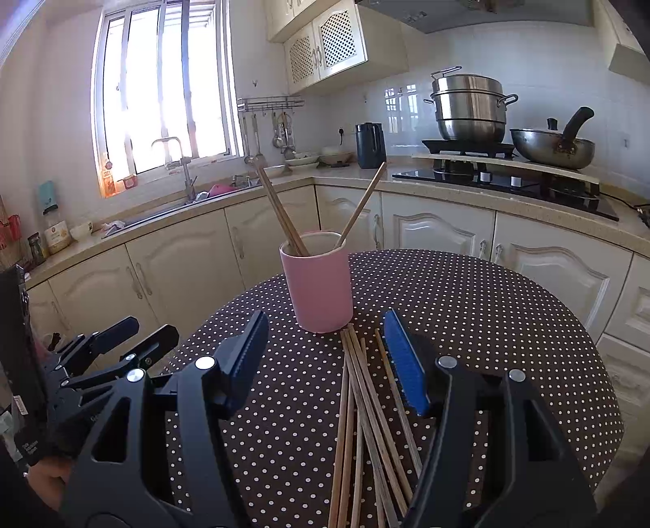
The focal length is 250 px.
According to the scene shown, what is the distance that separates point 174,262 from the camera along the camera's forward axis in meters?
0.84

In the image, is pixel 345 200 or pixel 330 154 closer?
pixel 345 200

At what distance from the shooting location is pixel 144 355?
11.8 cm

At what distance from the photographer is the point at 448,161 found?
77.6cm

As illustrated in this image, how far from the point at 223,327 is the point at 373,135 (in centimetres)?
107.6

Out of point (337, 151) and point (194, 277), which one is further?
point (337, 151)

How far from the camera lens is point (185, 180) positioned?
1.15 m

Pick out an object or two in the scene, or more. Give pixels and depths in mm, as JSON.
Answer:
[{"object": "black kettle", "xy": [371, 145], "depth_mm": 1115}, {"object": "round polka-dot table", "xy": [488, 325], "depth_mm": 266}, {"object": "pink cup", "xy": [320, 284], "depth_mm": 282}]

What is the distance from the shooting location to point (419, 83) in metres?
1.05

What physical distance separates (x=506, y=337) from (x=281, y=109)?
67.58 inches

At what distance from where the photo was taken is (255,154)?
148.3cm

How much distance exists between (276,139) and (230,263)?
95.8cm

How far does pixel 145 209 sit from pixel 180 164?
338 millimetres

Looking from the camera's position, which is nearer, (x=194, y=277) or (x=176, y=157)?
(x=194, y=277)

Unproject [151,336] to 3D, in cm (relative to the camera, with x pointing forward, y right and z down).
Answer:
(13.5, -12.1, 6.0)

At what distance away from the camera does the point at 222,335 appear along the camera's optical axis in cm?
31.9

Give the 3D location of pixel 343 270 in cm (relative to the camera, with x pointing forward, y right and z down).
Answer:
(29.3, 2.1, 2.4)

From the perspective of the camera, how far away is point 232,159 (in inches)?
55.58
